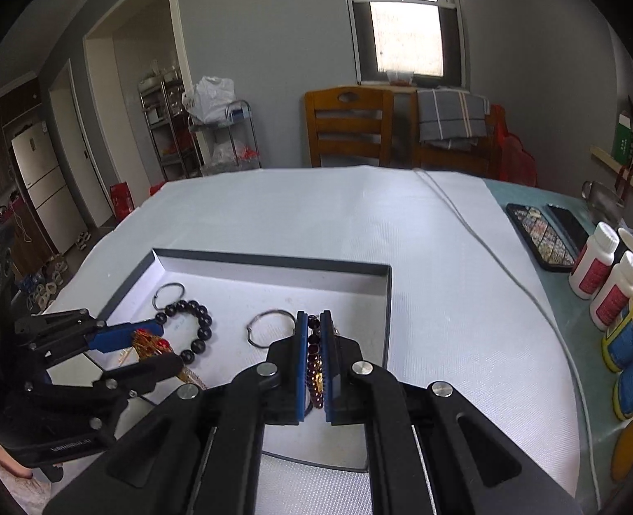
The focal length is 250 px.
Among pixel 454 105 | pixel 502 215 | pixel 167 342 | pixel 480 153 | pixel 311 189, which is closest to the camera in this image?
pixel 167 342

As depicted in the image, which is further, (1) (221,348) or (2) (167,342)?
(1) (221,348)

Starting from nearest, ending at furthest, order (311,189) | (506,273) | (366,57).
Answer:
(506,273), (311,189), (366,57)

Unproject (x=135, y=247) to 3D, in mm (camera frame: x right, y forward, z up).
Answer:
(-331, 379, 19)

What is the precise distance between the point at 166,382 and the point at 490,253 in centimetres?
39.3

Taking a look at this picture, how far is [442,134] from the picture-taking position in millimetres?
850

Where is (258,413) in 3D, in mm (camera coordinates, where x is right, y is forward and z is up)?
(-16, 61, -44)

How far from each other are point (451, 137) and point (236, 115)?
95.9cm

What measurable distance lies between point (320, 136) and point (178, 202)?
34.09 inches

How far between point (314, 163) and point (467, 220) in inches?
39.09

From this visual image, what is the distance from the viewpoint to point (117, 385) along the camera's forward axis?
3.55 inches

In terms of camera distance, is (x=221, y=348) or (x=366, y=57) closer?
(x=221, y=348)

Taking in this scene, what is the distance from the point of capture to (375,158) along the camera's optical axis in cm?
109.6

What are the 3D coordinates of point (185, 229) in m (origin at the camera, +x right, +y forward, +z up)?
(-0.228, 0.397, 0.049)

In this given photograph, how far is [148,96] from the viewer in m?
1.677

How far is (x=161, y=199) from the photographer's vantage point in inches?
20.81

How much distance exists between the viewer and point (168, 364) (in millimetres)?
122

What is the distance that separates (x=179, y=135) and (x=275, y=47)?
1557 mm

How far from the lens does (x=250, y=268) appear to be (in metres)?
0.264

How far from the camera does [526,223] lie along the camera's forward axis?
11.61 inches

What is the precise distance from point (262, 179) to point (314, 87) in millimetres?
817

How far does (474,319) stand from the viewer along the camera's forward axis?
20.7 centimetres
